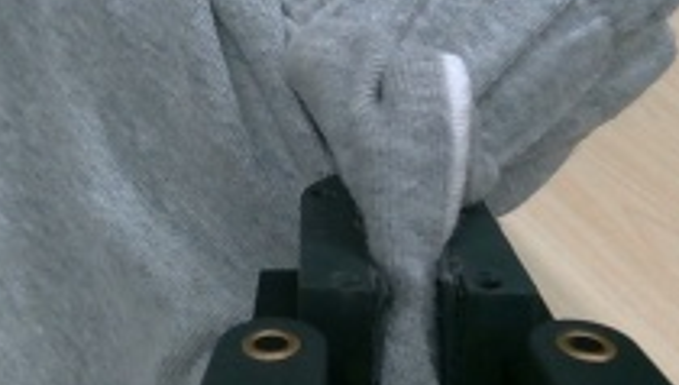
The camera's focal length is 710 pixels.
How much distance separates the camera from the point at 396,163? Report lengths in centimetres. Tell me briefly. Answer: Roughly 8.8 cm.
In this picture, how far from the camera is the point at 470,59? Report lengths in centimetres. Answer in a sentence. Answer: The point at 470,59 sits about 9.3 cm away.
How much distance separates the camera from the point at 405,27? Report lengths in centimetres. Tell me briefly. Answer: 9.7 cm from the camera.
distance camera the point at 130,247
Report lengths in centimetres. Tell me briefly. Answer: 11.8 cm or so.
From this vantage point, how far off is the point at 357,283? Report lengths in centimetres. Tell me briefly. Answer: 7.8 cm.
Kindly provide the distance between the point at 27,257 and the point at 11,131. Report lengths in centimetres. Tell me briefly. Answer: About 2.5 cm apart.
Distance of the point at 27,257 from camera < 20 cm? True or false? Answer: True.
